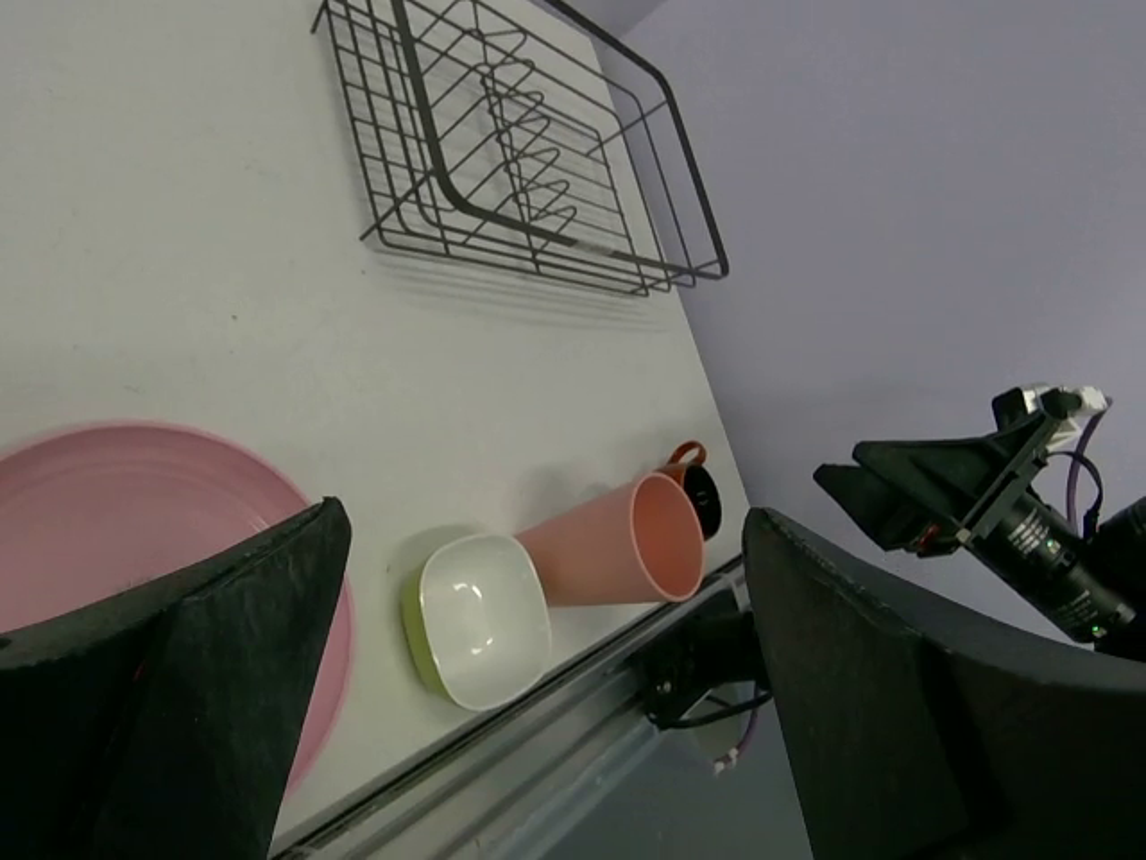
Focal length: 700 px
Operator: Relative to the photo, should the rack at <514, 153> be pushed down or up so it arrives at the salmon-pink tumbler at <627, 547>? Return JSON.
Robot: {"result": "down"}
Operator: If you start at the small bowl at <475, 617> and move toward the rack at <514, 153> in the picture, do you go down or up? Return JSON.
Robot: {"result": "up"}
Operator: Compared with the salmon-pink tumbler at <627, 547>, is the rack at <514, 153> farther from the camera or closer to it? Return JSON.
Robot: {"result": "farther"}
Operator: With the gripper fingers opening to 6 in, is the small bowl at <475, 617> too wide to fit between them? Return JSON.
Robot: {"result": false}
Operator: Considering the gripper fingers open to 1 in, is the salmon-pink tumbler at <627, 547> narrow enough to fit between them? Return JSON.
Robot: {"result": false}
